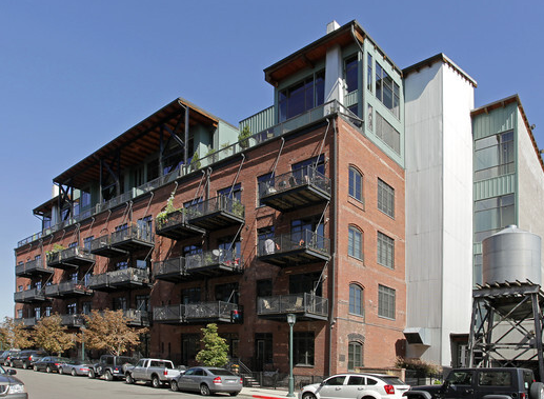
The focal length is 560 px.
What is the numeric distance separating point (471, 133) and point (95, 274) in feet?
110

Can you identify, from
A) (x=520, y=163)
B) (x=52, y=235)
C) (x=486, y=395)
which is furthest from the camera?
(x=52, y=235)

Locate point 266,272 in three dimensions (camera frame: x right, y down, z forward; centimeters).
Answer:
(-31, 428, 3291)

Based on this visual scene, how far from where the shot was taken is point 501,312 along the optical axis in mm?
27287

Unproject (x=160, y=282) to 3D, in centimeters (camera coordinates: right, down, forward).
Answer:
(-826, 615, 4144)

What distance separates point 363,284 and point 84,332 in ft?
69.9

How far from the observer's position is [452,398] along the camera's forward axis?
16555mm

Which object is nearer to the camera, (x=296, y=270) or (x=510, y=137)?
(x=296, y=270)

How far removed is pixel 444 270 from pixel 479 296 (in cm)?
999

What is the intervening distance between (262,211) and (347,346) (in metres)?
9.59

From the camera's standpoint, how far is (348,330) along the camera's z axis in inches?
1168

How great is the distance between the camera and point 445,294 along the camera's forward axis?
35.1 metres

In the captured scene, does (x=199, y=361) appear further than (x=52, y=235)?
No

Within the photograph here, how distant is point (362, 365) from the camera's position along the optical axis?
3035 cm

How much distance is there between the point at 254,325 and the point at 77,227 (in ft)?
99.1

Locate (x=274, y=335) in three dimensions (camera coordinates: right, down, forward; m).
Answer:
(0.12, 7.68, 31.56)

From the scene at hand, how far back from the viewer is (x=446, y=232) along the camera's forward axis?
118ft

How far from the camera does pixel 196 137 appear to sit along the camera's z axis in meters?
45.9

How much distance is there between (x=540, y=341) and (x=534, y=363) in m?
9.95

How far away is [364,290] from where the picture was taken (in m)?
31.7

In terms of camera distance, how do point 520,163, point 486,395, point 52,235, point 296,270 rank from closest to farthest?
point 486,395 < point 296,270 < point 520,163 < point 52,235

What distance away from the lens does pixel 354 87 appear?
34813mm
